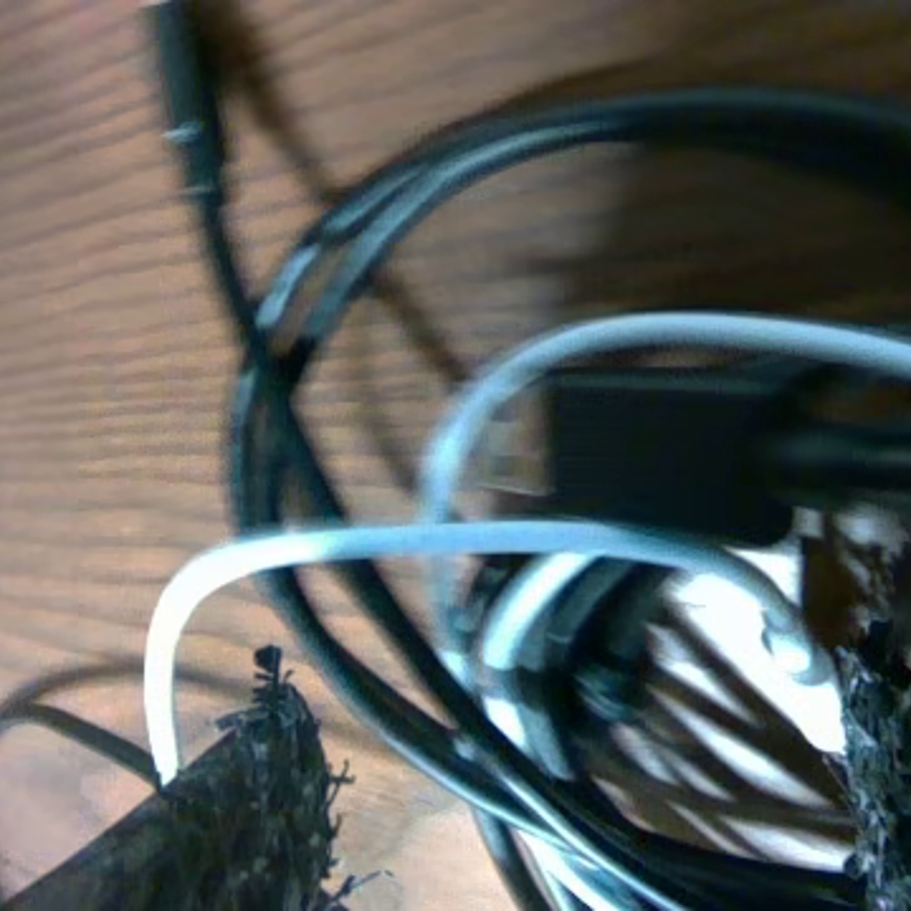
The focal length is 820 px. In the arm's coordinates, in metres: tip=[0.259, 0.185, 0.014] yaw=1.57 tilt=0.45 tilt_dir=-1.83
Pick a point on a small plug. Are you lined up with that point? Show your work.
Small plug: pixel (180, 102)
Going straight down, the gripper lands at: (629, 651)
Gap right in the picture ≈ -0.067 m
Gap up in the picture ≈ 0.074 m
Picture right, in the arm's axes = (cos(yaw), sin(yaw)) = (cos(1.57), sin(1.57)) = (0.001, 1.000)
Picture up, in the arm's axes = (-sin(yaw), cos(yaw)) = (-1.000, 0.001)
Move = gap right · picture right + gap up · picture up = -0.067 · (0.001, 1.000) + 0.074 · (-1.000, 0.001) = (-0.074, -0.067) m
Target = tip + move = (0.259, 0.185) + (-0.074, -0.067) = (0.185, 0.118) m
Distance to move = √((-0.074)² + (-0.067)²) = 0.100 m
Lined up (within 0.02 m)? 0.100 ≥ 0.02, so no
